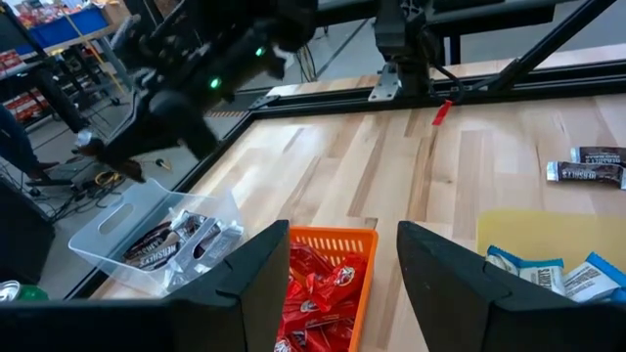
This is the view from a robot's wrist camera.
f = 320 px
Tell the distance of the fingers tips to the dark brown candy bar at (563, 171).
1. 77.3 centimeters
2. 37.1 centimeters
2. 37.1 centimeters

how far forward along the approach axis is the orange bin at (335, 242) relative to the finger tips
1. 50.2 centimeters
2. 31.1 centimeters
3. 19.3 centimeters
3. 19.3 centimeters

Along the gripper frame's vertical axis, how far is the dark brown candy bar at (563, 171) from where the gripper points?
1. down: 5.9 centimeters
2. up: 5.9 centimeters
1. down: 5.9 centimeters

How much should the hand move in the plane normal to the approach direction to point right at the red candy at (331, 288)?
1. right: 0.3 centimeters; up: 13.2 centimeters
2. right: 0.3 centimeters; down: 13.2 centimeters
2. right: 0.3 centimeters; down: 13.2 centimeters

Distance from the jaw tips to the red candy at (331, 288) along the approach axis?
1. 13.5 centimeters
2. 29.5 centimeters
1. 13.5 centimeters

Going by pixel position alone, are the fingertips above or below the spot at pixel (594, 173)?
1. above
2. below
2. below

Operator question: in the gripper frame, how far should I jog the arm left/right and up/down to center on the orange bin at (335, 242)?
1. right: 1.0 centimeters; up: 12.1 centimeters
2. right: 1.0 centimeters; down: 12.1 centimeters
2. right: 1.0 centimeters; down: 12.1 centimeters

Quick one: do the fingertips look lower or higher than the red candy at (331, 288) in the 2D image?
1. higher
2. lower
1. higher

